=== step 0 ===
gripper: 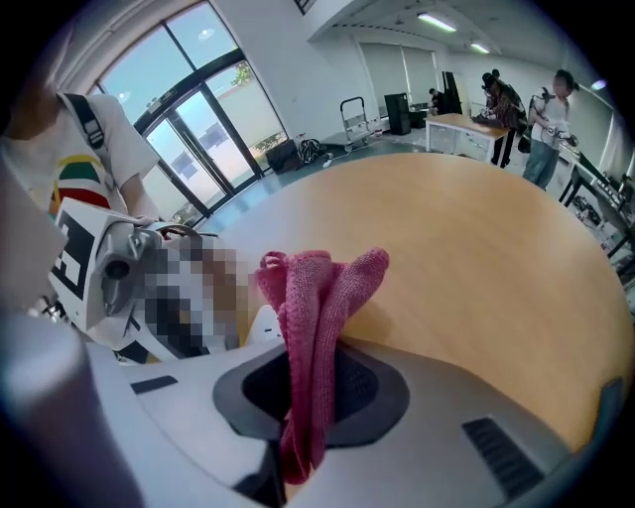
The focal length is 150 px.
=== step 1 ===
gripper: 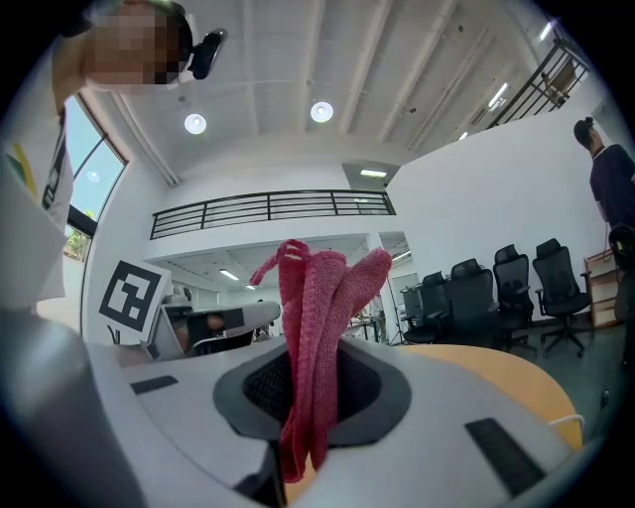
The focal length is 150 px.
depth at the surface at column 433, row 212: 2.49 m.
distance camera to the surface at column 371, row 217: 3.40 m.
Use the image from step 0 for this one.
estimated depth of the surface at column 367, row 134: 2.19 m.
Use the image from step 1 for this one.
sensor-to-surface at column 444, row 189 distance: 2.13 m.
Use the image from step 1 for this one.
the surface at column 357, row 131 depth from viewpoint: 4.22 m.
